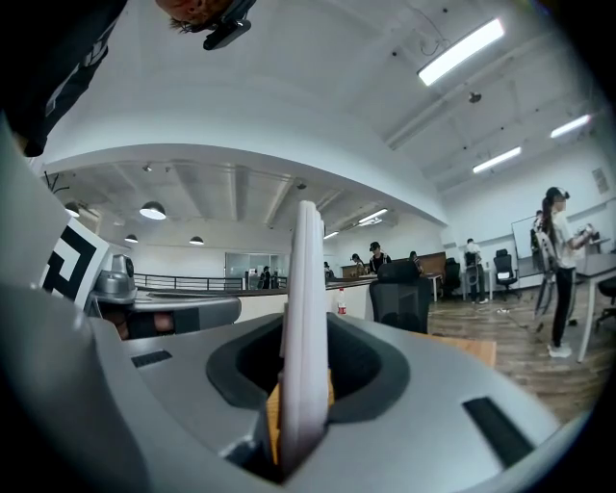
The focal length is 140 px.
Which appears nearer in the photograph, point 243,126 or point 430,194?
point 243,126

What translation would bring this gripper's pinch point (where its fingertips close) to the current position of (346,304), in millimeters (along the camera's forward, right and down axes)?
(997, 313, 442)

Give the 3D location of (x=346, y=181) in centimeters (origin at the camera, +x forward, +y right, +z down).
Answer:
(154.7, 41.9, -70.7)

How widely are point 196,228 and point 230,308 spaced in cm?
662.5

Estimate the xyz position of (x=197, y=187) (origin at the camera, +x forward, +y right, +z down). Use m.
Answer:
(3.428, -3.212, -1.628)

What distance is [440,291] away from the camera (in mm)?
3201

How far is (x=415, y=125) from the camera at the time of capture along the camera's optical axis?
67.09 inches

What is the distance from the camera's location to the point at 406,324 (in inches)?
34.75

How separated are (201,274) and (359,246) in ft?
20.941

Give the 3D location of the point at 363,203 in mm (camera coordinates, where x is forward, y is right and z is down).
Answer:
(4557, 1799, -1329)

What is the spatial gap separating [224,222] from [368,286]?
19.628ft

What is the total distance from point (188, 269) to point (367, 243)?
709.3 centimetres

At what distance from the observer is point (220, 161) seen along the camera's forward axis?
43.72 inches

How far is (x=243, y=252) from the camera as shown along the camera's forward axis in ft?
18.452

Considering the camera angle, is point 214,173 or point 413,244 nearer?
point 214,173

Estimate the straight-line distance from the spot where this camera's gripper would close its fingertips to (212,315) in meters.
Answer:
0.082

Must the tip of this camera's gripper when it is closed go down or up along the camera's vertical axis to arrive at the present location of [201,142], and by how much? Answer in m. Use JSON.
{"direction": "up", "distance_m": 0.883}

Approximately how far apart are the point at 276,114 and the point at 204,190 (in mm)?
3591

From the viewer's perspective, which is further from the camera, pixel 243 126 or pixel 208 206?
pixel 208 206

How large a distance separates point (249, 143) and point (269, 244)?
17.251 feet

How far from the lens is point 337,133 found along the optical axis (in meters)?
1.642

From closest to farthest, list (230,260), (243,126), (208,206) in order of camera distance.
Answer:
1. (243,126)
2. (208,206)
3. (230,260)

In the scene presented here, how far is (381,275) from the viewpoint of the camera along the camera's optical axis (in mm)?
1147

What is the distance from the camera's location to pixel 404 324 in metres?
0.894

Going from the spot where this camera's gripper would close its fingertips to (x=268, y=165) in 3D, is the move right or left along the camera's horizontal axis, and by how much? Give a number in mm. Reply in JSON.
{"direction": "left", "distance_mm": 383}

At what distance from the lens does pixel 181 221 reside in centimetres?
474.8

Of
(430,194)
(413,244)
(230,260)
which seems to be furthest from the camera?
(230,260)
